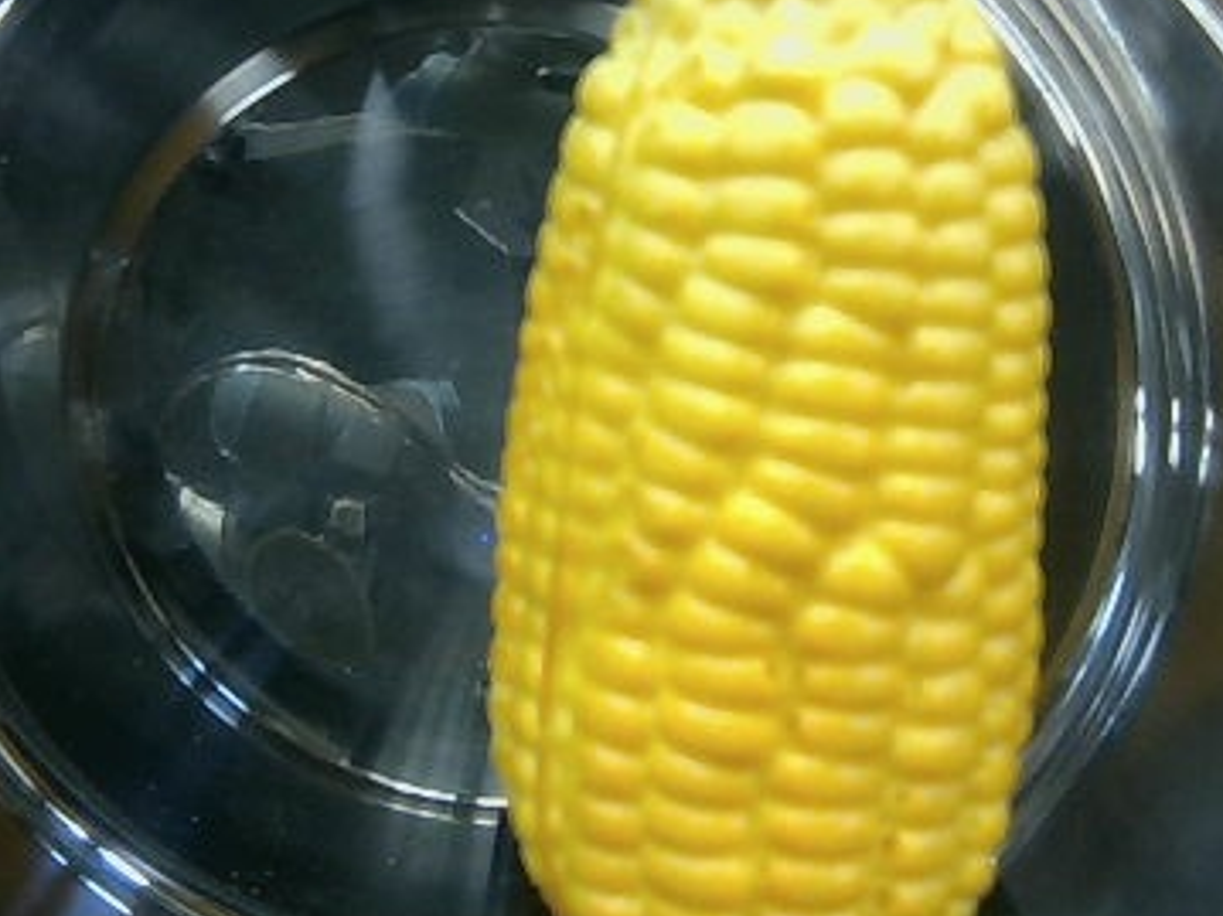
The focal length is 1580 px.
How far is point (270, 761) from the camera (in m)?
0.258
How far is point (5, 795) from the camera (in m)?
0.239
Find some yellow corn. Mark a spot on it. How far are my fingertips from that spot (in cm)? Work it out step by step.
Where the fingertips would meet: pixel (727, 898), depth ~ 16.0 cm
Yellow corn: pixel (775, 505), depth ~ 11.5 cm
Forward = object depth - fingertip depth = 11.5 - 16.0 = -4.5 cm
Right of the fingertips ~ 0.0 cm
Down from the fingertips ~ -4.5 cm
Distance = sqrt(forward**2 + right**2 + down**2) = sqrt((-4.5)**2 + 0.0**2 + (-4.5)**2) = 6.4 cm
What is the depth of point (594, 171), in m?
0.119
